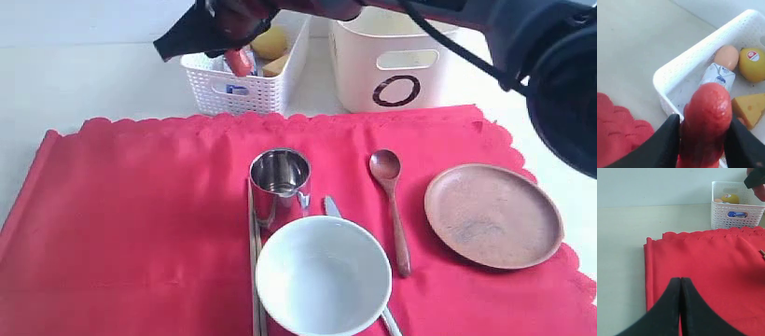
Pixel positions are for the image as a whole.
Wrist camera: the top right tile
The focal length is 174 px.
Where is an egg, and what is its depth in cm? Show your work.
Location: (727, 56)
Endpoints: (717, 51), (738, 61)
Span in pixels = √((738 − 717)² + (61 − 51)²) = 23 px
Physical span ≈ 4.0 cm
Depth = focal length × physical span ÷ span in pixels = 174 × 4.0 ÷ 23 = 30.3 cm
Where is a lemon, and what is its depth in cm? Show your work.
Location: (755, 64)
Endpoints: (755, 48), (755, 82)
Span in pixels = 82 − 48 = 34 px
Physical span ≈ 6.0 cm
Depth = focal length × physical span ÷ span in pixels = 174 × 6.0 ÷ 34 = 30.7 cm
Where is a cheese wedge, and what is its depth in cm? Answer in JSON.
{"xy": [749, 108], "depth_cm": 27.0}
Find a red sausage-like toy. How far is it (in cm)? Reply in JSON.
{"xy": [707, 110], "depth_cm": 8.3}
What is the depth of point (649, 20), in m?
0.346
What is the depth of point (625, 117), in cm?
25.1
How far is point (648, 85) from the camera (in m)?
0.290
